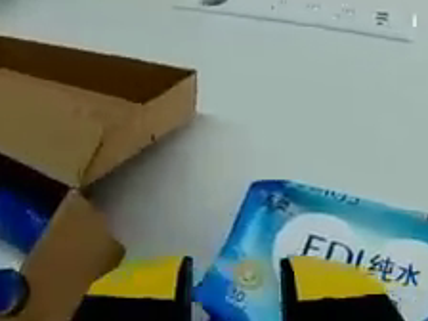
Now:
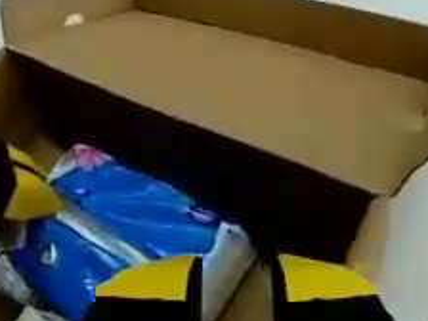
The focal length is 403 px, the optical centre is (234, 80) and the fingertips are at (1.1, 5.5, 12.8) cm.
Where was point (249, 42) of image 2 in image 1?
[60, 89]
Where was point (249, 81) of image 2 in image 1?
[39, 117]
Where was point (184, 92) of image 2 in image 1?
out of view
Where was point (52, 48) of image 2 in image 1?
out of view
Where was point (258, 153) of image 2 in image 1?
[19, 162]
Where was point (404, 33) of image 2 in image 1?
[158, 74]
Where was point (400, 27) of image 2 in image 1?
[157, 70]
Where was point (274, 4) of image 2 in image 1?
[79, 58]
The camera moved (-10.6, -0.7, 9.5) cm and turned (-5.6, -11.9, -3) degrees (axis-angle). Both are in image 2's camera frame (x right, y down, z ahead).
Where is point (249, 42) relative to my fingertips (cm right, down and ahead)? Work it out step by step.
In image 1: (60, 89)
Lens distortion: too large to triangulate
Estimated depth ≈ 31.8 cm
Right of the camera = (x − centre x) × depth / focal length = (249 − 234) × 31.8 / 403 = 1.2 cm
Down from the camera = (y − centre y) × depth / focal length = (42 − 80) × 31.8 / 403 = -3.0 cm
Offset = (right, down, depth) − fingertips = (1.2, -3.0, 31.8) − (1.1, 5.5, 12.8) = (0.1, -8.5, 19.0) cm
If I closed now, would that point be between the fingertips? no
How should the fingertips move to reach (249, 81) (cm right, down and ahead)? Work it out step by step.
In image 1: (39, 117)
Lens distortion: too large to triangulate
Estimated depth ≈ 24.4 cm
Right of the camera = (x − centre x) × depth / focal length = (249 − 234) × 24.4 / 403 = 0.9 cm
Down from the camera = (y − centre y) × depth / focal length = (81 − 80) × 24.4 / 403 = 0.1 cm
Offset = (right, down, depth) − fingertips = (0.9, 0.1, 24.4) − (1.1, 5.5, 12.8) = (-0.2, -5.4, 11.6) cm
If I closed now, would that point be between the fingertips? no
